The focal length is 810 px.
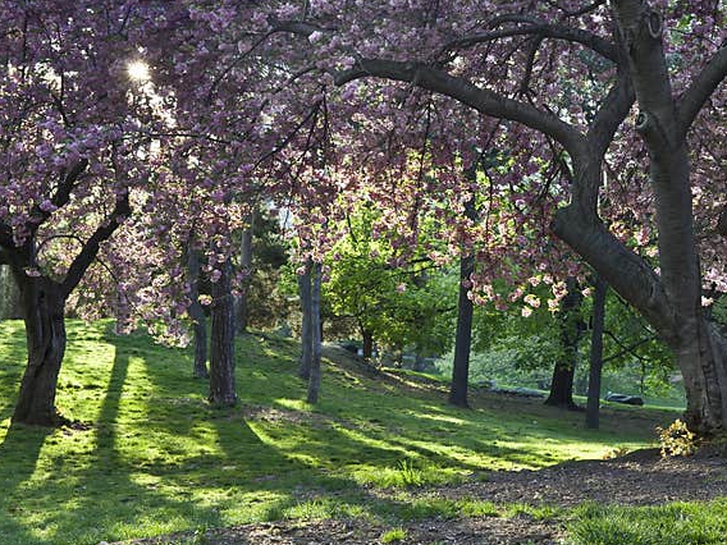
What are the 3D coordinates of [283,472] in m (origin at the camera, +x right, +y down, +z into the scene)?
(-1.58, 3.99, 16.14)

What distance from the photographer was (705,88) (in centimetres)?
1069

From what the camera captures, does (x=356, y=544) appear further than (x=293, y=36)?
No

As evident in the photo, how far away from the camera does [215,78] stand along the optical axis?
515 inches

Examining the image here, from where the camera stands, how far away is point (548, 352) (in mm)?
37139

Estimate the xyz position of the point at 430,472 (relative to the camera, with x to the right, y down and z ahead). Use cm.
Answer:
(119, 354, 1417)

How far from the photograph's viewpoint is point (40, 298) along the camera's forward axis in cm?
1951

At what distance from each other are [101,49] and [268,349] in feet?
82.0

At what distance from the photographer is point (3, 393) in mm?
23189

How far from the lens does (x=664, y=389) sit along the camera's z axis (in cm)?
3877

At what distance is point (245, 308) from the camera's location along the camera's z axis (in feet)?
142

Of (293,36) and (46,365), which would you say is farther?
(46,365)

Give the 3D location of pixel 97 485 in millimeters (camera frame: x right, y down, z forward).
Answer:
(-4710, 3805, 14701)

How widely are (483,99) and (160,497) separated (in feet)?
26.5

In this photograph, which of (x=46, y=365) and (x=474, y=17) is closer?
(x=474, y=17)

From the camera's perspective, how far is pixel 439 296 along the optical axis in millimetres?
40902

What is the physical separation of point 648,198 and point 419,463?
7489 mm

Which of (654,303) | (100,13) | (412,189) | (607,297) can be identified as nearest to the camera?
(654,303)

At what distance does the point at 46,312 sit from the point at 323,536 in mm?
13327

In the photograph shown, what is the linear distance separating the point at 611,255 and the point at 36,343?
13.9 meters

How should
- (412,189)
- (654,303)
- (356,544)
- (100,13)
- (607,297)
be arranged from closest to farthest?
(356,544)
(654,303)
(100,13)
(412,189)
(607,297)

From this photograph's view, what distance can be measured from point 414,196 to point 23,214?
271 inches

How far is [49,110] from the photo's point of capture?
48.4ft
